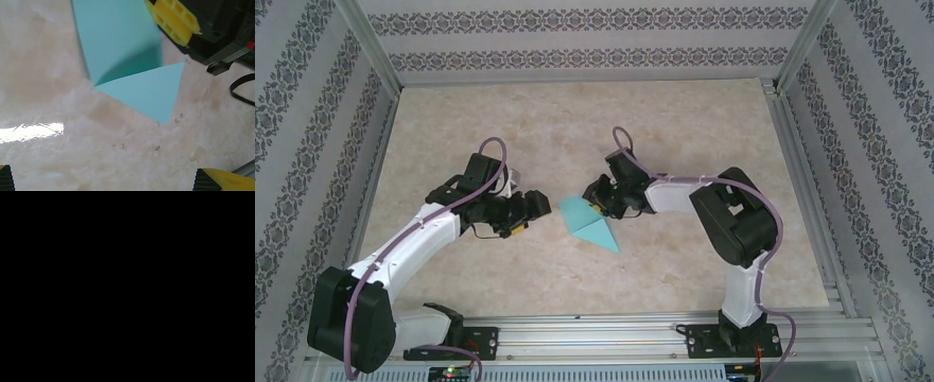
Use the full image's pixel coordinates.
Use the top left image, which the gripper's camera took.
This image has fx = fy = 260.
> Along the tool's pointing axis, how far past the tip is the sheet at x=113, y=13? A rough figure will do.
about 0.15 m
